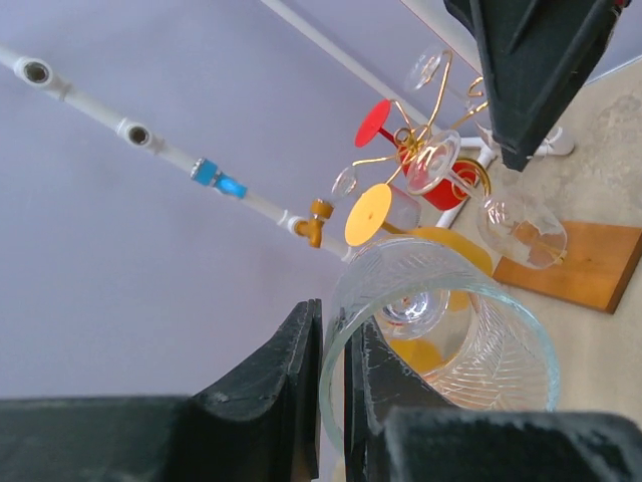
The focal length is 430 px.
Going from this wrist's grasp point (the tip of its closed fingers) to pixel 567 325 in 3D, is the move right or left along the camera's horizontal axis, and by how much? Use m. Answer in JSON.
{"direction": "right", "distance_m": 0.333}

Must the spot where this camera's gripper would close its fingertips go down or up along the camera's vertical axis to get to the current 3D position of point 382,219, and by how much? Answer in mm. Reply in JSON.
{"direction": "up", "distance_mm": 47}

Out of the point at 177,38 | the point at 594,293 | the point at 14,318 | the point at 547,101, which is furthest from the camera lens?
the point at 177,38

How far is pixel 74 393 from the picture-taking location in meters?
0.695

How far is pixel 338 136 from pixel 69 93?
20.67 inches

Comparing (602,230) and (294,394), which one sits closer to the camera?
(294,394)

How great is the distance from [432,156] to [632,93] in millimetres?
504

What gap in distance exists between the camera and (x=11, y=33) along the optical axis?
73.8cm

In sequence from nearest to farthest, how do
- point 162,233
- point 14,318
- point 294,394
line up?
point 294,394 < point 14,318 < point 162,233

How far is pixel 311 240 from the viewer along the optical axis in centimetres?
70.9

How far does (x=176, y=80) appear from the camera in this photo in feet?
2.763

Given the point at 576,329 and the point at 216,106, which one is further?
the point at 216,106

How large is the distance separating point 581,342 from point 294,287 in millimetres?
533

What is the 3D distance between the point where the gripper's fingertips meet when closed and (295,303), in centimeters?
74.6

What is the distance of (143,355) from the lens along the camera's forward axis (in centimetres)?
74.5

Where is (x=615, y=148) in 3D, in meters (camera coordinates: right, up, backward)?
(0.467, 0.147, -0.639)

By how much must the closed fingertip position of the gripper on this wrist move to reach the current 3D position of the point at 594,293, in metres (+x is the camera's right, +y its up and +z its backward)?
(0.353, -0.044, -0.384)

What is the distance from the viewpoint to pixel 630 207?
56.7 centimetres

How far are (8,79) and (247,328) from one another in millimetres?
555

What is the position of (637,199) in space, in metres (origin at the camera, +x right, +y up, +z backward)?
(0.445, 0.059, -0.563)

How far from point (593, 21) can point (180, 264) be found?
75.0cm

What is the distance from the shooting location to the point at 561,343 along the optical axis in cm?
55.7

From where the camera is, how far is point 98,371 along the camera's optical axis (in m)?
0.715

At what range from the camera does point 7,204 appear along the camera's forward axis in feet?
2.294

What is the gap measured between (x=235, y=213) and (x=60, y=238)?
28.7cm

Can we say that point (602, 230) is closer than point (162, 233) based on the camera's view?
Yes

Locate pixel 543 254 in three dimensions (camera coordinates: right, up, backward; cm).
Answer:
(24.7, -1.5, -45.7)
